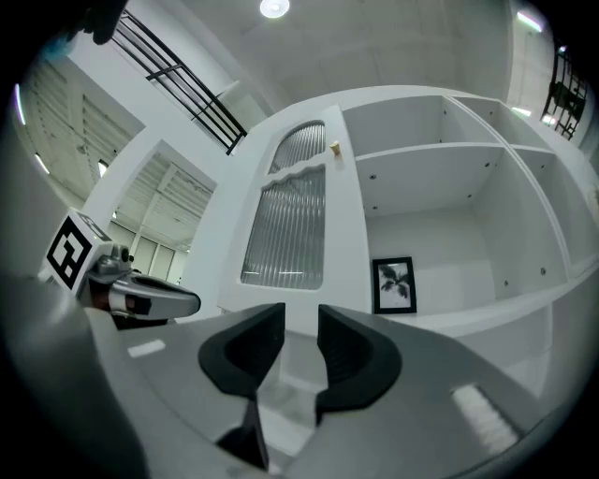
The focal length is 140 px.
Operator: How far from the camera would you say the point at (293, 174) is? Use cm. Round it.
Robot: approx. 32cm
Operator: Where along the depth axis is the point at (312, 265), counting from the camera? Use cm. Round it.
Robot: approx. 21cm
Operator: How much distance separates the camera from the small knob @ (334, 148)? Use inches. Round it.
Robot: approx. 10in
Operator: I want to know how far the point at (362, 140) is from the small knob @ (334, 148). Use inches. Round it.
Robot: approx. 14in
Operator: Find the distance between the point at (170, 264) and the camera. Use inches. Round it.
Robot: approx. 173in
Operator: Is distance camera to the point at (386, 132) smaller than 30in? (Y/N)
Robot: Y
